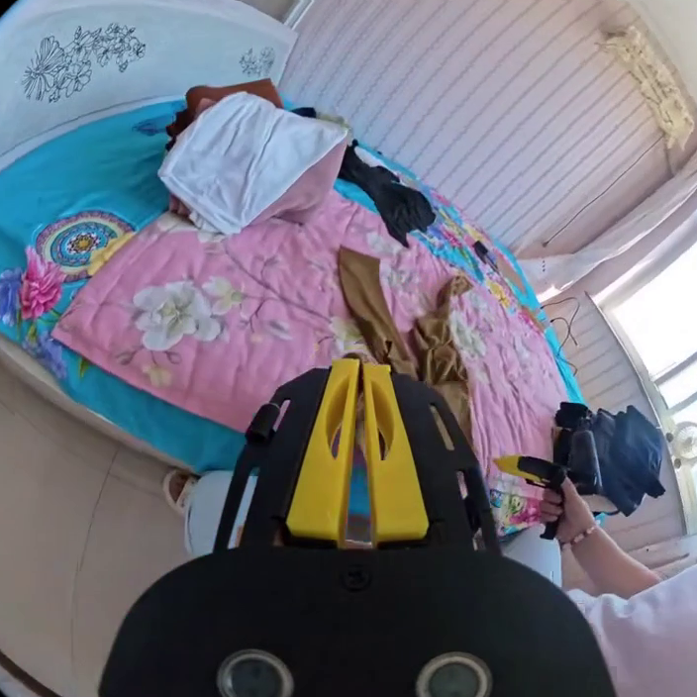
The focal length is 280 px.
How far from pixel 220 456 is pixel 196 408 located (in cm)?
7.8

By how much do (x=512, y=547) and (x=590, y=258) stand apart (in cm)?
237.1

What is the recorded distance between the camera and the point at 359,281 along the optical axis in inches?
25.38

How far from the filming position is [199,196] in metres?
0.462

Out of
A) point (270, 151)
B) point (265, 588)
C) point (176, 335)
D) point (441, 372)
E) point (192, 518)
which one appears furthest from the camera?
point (441, 372)

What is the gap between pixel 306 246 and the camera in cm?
63.7

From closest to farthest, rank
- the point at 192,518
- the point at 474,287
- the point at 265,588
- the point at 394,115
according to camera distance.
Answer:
the point at 265,588 < the point at 192,518 < the point at 474,287 < the point at 394,115

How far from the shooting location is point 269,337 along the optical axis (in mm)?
448

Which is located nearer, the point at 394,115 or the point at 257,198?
the point at 257,198

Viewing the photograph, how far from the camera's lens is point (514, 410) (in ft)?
2.338

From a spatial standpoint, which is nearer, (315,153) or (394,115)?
(315,153)

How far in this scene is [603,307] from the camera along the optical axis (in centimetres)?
175.5

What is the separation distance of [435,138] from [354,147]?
0.763 metres

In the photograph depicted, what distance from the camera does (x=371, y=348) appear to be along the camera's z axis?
0.551 m

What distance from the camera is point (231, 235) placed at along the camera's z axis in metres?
0.536

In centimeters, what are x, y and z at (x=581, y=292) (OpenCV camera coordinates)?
(203.1, -51.5, 189.1)

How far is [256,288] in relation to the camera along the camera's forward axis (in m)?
0.482

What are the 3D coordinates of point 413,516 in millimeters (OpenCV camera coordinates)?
(16, 42, 60)

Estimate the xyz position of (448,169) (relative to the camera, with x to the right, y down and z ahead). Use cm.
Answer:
(73.8, -136.0, 178.0)

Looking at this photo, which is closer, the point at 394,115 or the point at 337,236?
the point at 337,236

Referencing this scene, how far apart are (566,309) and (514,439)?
2.098 meters

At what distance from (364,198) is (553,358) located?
124.2cm

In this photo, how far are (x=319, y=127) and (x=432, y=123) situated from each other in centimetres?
164.7
